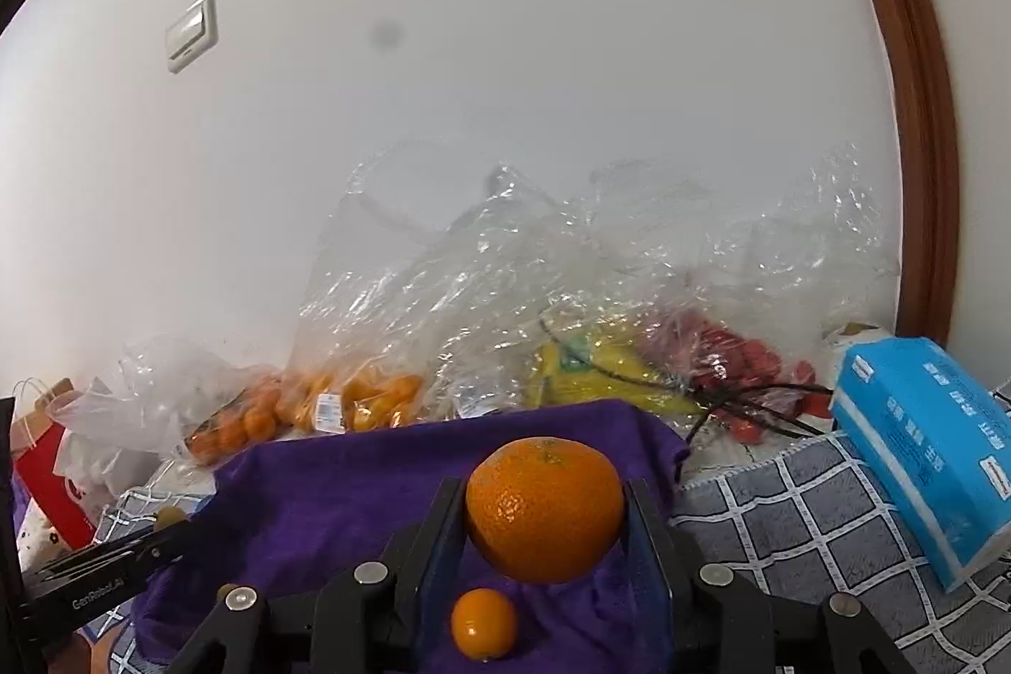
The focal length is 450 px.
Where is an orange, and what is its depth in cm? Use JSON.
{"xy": [544, 507], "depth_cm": 9.8}
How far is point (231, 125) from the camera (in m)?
0.345
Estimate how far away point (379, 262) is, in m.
0.370
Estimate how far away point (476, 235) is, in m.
0.377
